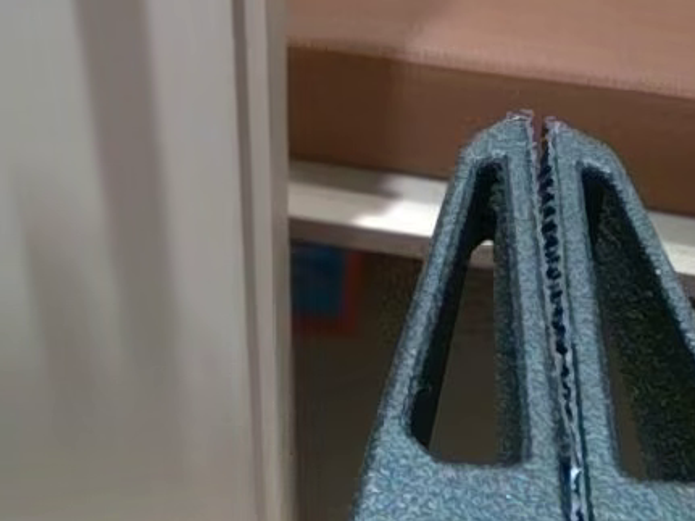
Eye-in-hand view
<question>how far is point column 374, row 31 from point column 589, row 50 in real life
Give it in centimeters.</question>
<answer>13.4 centimeters</answer>
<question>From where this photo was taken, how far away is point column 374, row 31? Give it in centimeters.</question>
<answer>64.6 centimeters</answer>
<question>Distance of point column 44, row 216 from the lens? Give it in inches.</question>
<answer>21.8 inches</answer>
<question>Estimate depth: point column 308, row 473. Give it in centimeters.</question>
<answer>95.5 centimeters</answer>
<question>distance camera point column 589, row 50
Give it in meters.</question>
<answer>0.633 meters</answer>
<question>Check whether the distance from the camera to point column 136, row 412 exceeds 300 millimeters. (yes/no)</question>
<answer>Yes</answer>
